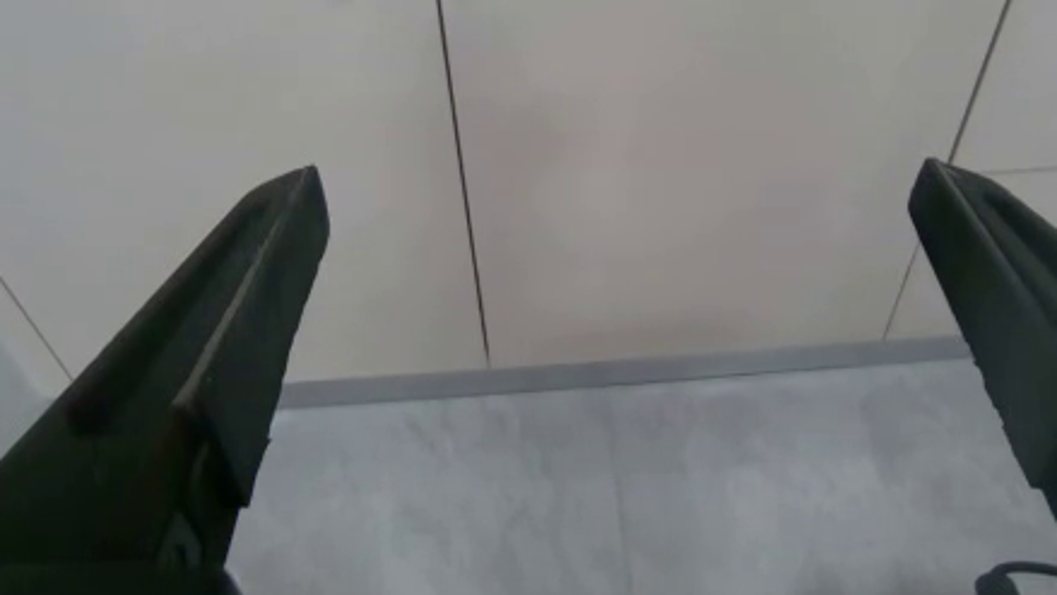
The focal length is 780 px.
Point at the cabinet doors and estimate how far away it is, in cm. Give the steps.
Position in the image: (713, 73)
Edge pixels: (456, 73), (973, 73)
Apparent size = 973 - 456 = 517 px
Physical size ≈ 40.7 cm
Distance = focal length * physical size / apparent size = 780 * 40.7 / 517 = 61.4 cm
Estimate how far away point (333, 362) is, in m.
0.792
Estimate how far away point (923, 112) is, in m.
0.637
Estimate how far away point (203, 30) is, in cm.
53.1
